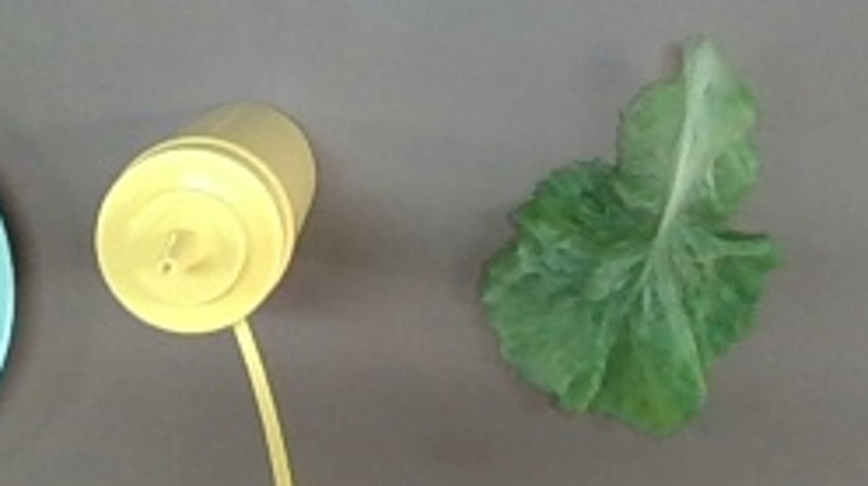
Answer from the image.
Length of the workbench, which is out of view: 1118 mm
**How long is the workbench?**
The workbench is 1118 mm long.

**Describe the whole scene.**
A yellow squeeze bottle with a nozzle and a yellow strip beside it is on the left, and a crinkled green leaf lies on the right. They are on a plain brownish-grey surface. The curved edge of a teal object just shows at the left side of the photo.

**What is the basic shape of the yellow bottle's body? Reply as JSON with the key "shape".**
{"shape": "cylinder"}

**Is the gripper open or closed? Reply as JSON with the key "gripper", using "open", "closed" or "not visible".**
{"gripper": "not visible"}

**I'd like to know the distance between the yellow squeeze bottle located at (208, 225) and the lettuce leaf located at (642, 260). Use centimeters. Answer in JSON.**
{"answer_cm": 22.6}

